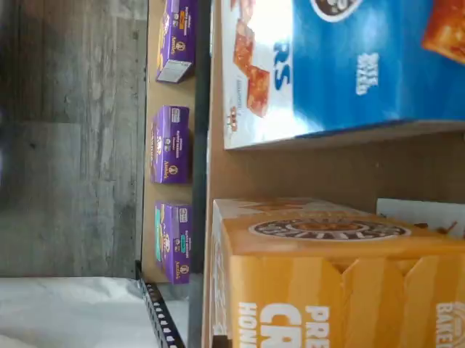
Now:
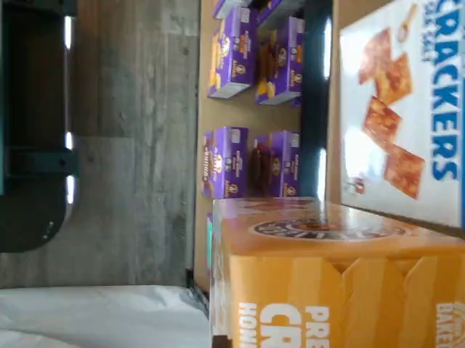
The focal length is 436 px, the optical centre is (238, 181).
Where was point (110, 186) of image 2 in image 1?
[54, 173]
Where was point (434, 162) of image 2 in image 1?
[276, 71]
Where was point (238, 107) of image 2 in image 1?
[185, 92]
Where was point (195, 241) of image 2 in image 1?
[143, 230]
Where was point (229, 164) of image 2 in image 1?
[168, 145]
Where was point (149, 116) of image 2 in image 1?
[96, 101]
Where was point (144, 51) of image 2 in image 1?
[92, 34]
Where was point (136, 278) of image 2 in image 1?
[82, 269]
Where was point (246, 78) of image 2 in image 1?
[187, 56]
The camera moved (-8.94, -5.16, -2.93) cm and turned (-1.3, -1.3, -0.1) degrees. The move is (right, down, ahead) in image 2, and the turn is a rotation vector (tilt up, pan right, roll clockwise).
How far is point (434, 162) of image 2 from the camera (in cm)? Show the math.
Same point in image 1: (276, 71)
Lens distortion: small
With the camera's turn undone = (276, 71) rotated by (1.3, 1.3, 0.1) degrees = (286, 60)
Shift in x = 286 - 434 = -148 px
Pixels from centre = 286 - 238 = 48 px
Depth = (focal length * move right - pixels from centre * move ahead) / shift = (436 * (-8.94) - 48 * (-2.93)) / (-148) = (-3897.84 - (-140.64)) / (-148) = -3757.2 / (-148) = 25.4 cm
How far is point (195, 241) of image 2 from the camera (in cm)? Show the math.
Same point in image 1: (143, 230)
Lens distortion: small
With the camera's turn undone = (143, 230) rotated by (1.3, 1.3, 0.1) degrees = (153, 220)
Shift in x = 153 - 195 = -42 px
Pixels from centre = 153 - 238 = -85 px
Depth = (focal length * move right - pixels from centre * move ahead) / shift = (436 * (-8.94) - (-85) * (-2.93)) / (-42) = (-3897.84 - 249.05) / (-42) = -4146.89 / (-42) = 98.7 cm
